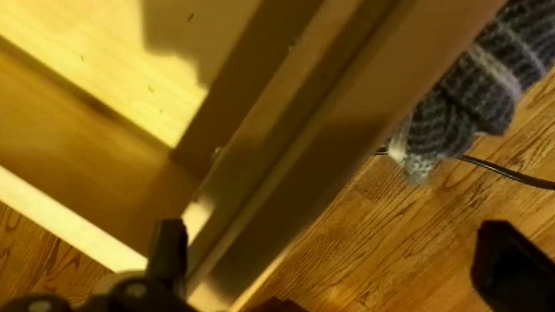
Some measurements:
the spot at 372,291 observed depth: 1.232 metres
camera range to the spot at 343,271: 1.219 metres
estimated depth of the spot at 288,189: 0.156 metres
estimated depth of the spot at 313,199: 0.156 metres
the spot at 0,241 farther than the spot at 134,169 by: 1.012 metres
